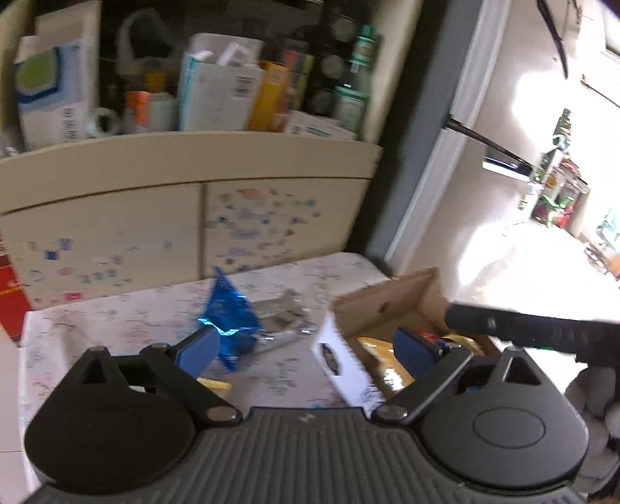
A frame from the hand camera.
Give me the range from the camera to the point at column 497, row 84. It's 30.6 cm away.
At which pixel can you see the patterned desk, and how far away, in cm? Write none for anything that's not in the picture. column 116, row 322, 29.6 cm
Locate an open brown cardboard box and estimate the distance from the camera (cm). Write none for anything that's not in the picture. column 380, row 306, 34.5 cm
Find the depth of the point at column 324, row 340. It's 30.2 cm away.
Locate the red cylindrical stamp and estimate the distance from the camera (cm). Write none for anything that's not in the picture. none
